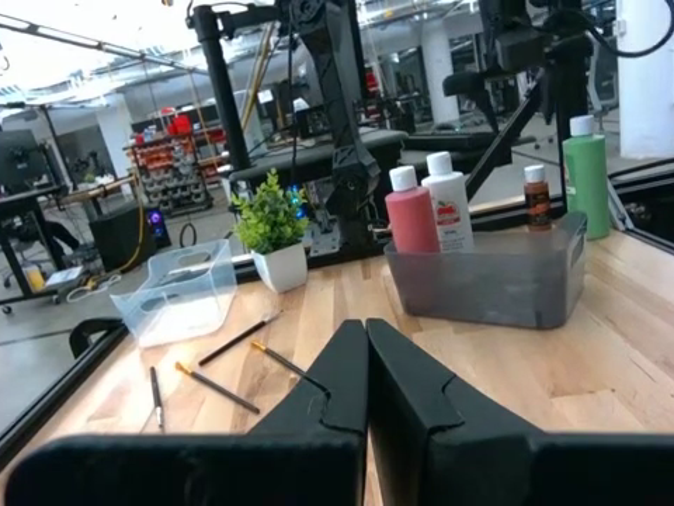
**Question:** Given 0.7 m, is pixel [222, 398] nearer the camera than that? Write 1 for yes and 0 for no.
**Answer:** 1

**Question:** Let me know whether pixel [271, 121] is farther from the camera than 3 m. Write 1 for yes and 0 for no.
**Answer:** 1

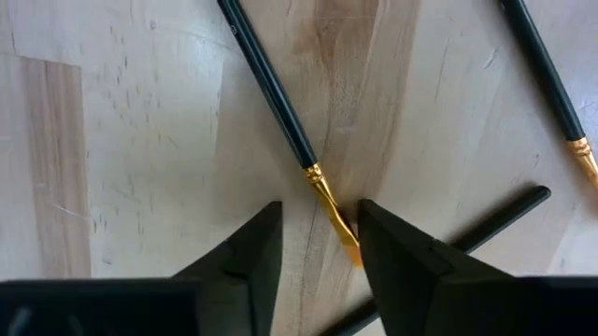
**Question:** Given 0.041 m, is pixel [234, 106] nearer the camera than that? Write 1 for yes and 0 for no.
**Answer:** 0

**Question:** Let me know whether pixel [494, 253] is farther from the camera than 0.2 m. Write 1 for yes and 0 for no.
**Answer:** 0

